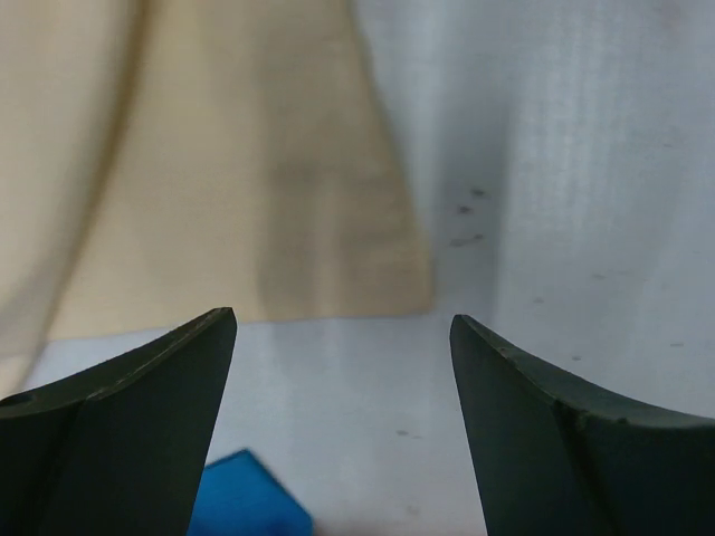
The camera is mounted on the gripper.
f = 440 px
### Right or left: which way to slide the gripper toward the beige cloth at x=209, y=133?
left

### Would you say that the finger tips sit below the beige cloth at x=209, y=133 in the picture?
yes

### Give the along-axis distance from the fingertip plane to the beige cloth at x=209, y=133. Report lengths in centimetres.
5.3 centimetres

